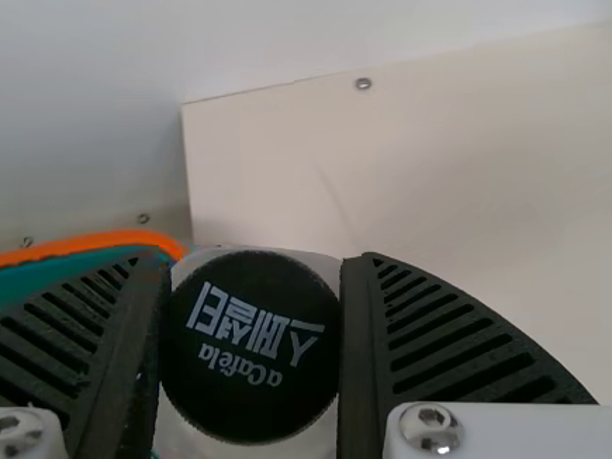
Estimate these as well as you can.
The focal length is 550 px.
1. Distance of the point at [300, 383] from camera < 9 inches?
yes
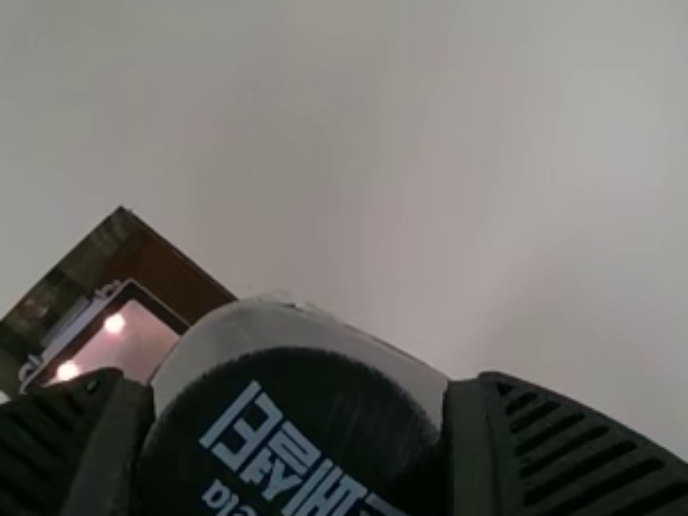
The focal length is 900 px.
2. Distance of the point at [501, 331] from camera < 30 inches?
yes
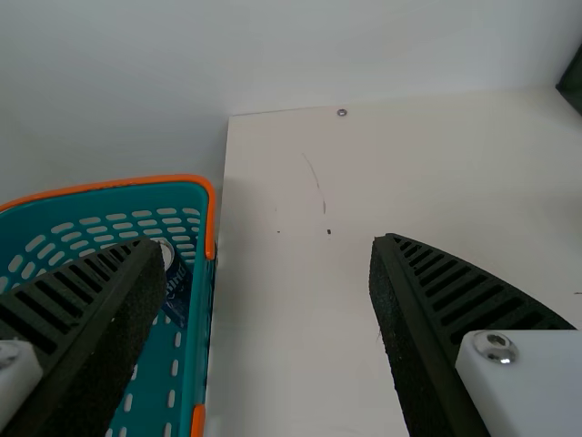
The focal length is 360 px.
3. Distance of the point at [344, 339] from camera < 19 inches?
yes
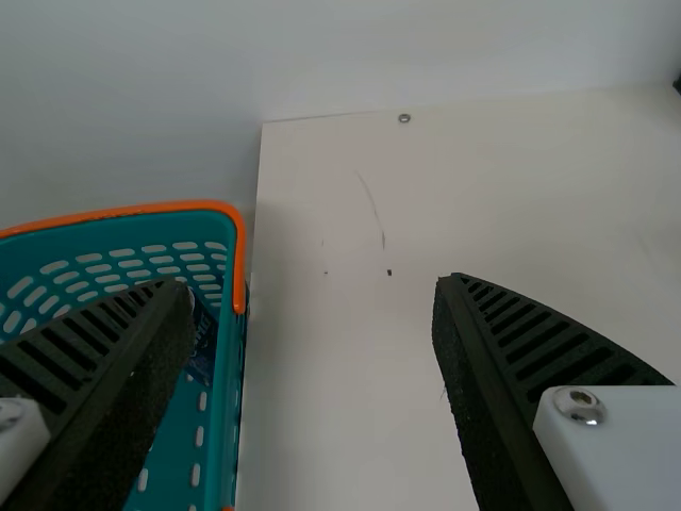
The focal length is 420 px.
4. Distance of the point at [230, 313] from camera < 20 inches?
yes
